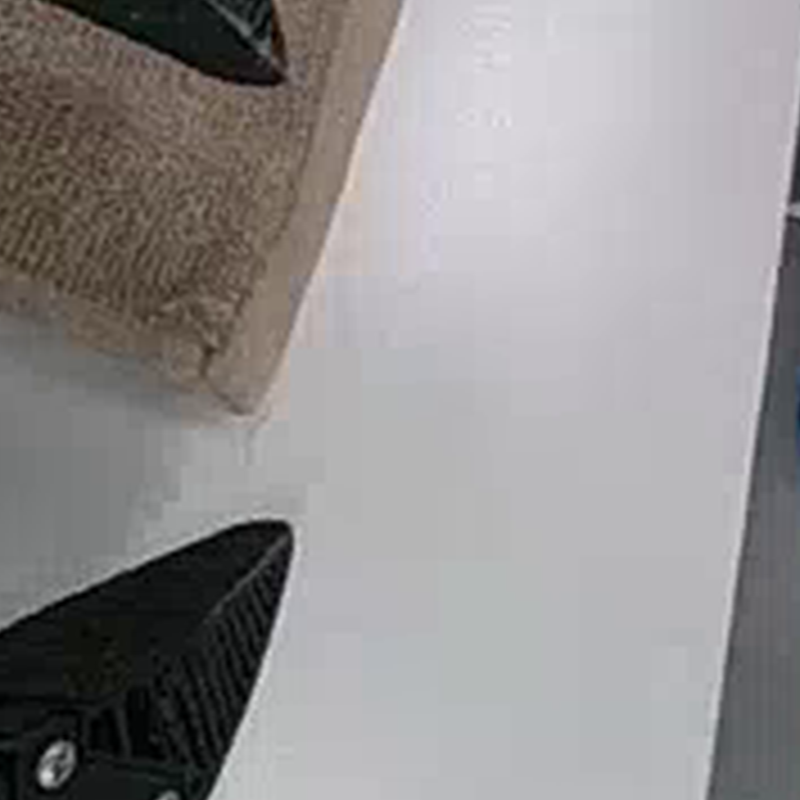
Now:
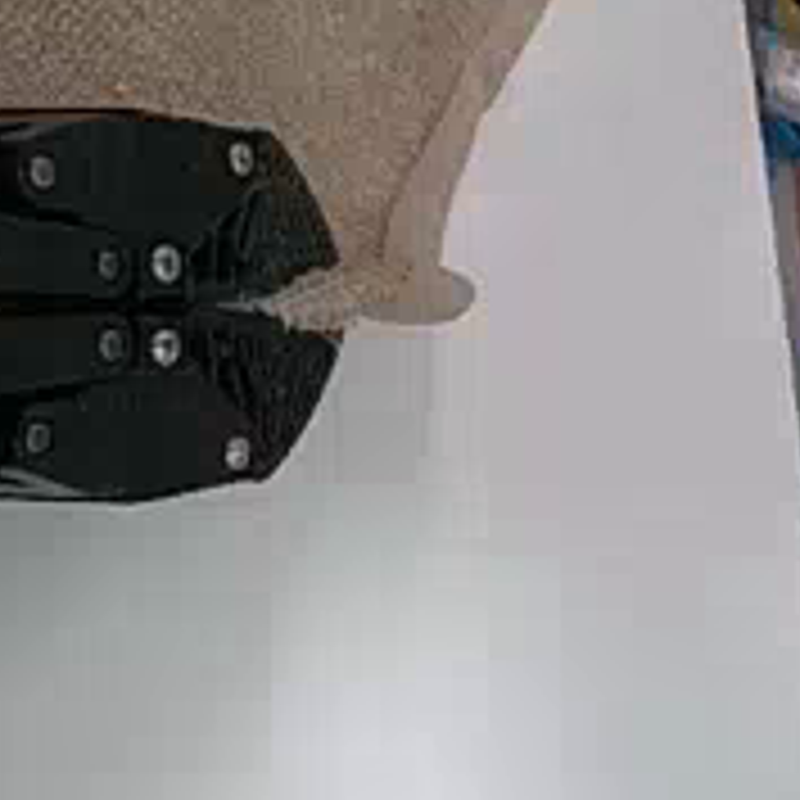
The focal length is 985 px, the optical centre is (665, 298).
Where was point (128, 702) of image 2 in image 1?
out of view
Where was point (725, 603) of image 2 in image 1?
out of view
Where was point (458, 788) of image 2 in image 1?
out of view
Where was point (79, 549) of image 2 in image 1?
out of view
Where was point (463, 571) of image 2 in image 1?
out of view
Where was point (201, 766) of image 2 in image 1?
out of view
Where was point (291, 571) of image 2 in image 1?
out of view
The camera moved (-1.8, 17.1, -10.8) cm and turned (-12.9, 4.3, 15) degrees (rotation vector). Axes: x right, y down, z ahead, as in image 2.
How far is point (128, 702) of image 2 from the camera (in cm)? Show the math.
In image 1: out of view, so can't triangulate
Estimated depth ≈ 18.6 cm
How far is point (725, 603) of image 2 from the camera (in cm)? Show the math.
In image 1: out of view, so can't triangulate
Estimated depth ≈ 33.8 cm
